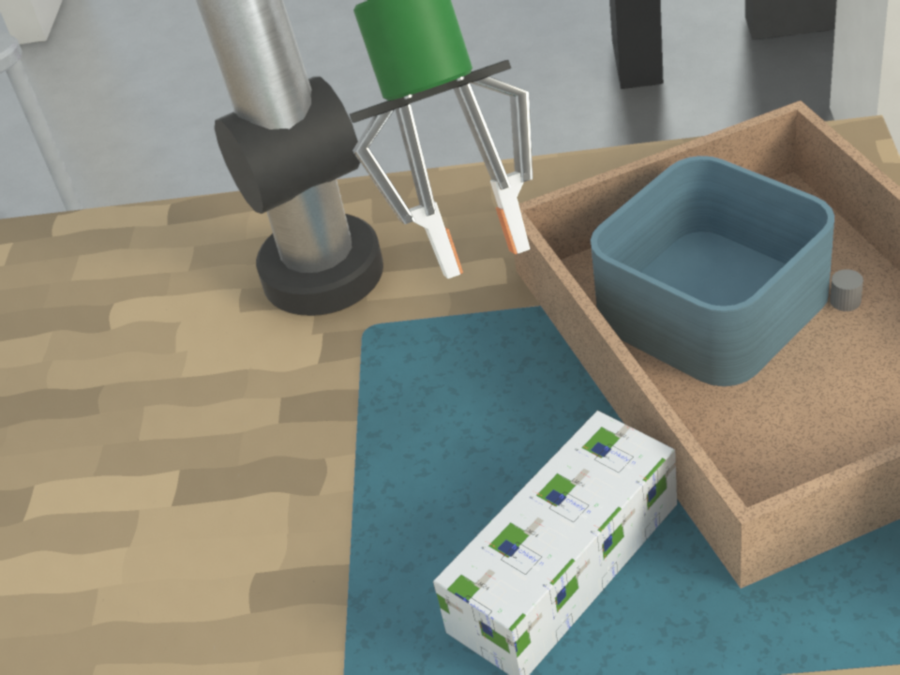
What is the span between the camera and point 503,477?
3.492ft

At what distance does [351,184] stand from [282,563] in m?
0.48

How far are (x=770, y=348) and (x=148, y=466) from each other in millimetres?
530

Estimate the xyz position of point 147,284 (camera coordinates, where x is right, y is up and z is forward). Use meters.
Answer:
(-0.296, 0.052, 1.304)

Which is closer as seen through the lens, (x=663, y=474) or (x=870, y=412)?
(x=663, y=474)

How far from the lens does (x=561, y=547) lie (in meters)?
0.93

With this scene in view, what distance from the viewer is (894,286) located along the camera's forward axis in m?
1.15

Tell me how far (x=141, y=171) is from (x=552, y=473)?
5.984 ft

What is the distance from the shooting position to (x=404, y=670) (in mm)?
949

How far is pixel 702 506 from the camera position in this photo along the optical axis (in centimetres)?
97.4

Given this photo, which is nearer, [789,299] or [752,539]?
[752,539]

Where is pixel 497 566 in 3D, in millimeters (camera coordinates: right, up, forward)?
(33, -159, 923)

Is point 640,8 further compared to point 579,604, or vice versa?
point 640,8

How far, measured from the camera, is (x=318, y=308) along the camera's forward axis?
48.23 inches

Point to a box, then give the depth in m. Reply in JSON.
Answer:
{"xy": [557, 544], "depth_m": 0.930}

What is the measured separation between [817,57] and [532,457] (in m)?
1.75

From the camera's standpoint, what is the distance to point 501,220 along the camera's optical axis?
0.86 m

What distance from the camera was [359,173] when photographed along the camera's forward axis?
2505 millimetres
